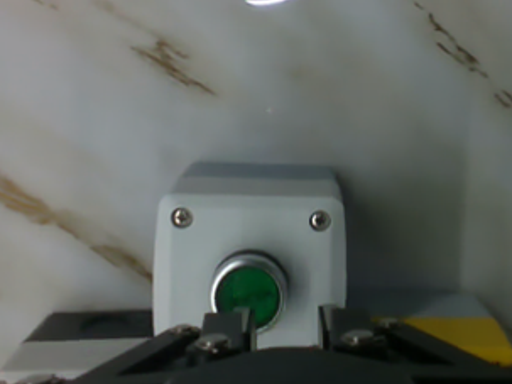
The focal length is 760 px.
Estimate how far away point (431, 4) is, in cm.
35.8
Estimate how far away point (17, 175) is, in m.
0.364
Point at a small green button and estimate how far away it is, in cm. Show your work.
Pixel: (249, 288)
Edge pixels: (220, 282), (280, 305)
Size in the image = sqrt((280 - 220)^2 + (305 - 282)^2) = 64 px
True size: about 2.3 cm
Depth = focal length * true size / size in the image = 760 * 2.3 / 64 = 27.3 cm
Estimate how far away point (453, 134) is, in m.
0.364
